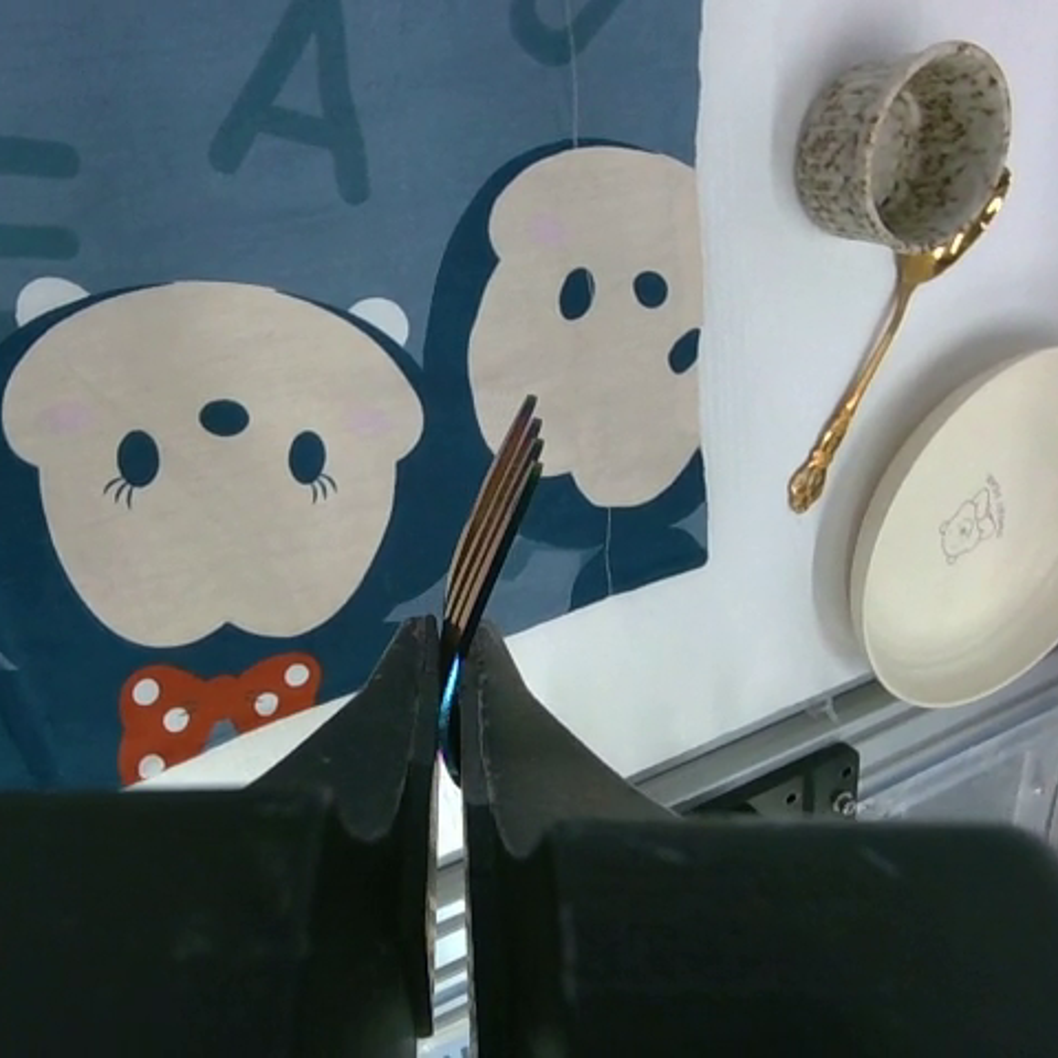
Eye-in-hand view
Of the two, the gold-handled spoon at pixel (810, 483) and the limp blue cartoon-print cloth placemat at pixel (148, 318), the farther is the gold-handled spoon.
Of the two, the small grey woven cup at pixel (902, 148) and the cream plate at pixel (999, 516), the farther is the cream plate.
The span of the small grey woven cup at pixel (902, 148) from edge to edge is 8 cm.
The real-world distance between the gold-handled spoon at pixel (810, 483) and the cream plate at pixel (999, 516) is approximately 14 cm.
